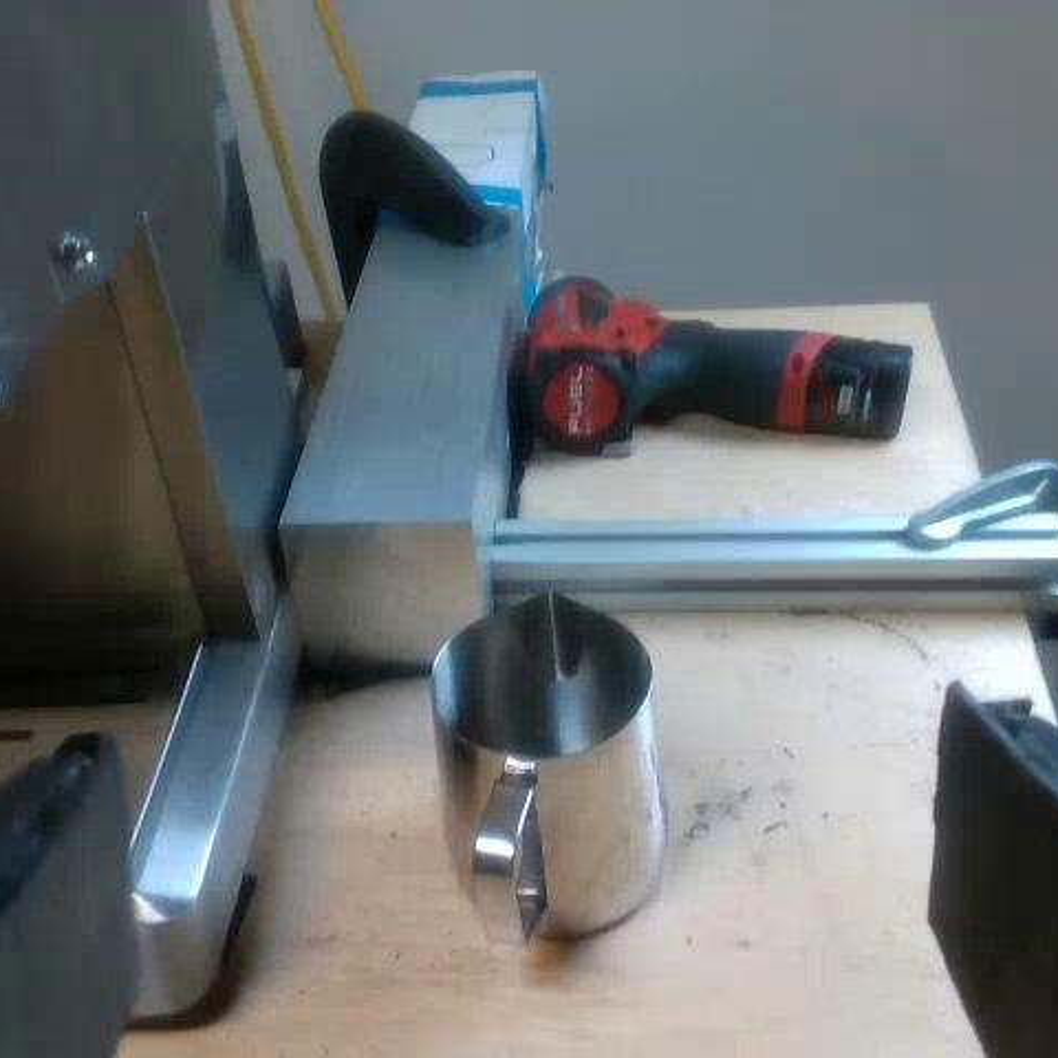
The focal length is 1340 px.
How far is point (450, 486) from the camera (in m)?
0.54
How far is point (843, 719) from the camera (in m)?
0.53
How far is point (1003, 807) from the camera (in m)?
0.10
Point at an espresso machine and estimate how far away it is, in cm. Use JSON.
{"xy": [38, 402], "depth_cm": 45.6}
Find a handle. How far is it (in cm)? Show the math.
Location: (510, 871)
Edges: (509, 759), (509, 942)
Apparent size = 942 - 759 = 183 px
True size ≈ 5.6 cm
Distance from the camera = focal length × true size / apparent size = 1340 × 5.6 / 183 = 41.0 cm
